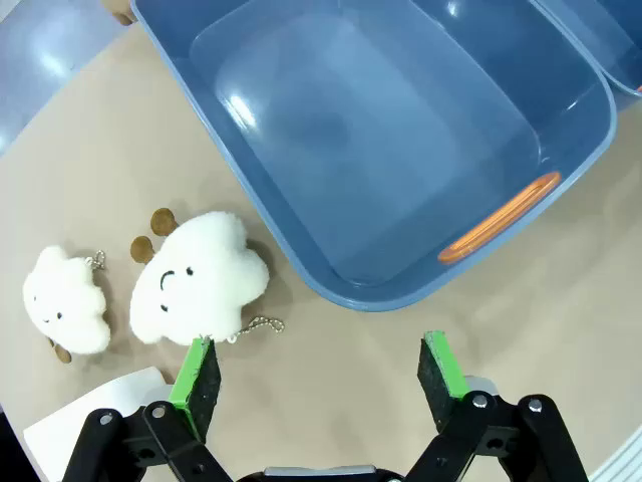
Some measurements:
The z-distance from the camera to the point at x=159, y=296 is 8.4 inches.
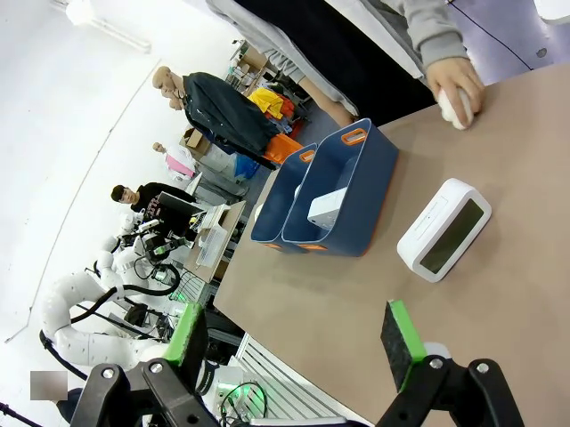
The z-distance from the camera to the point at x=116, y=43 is 169.9 inches.
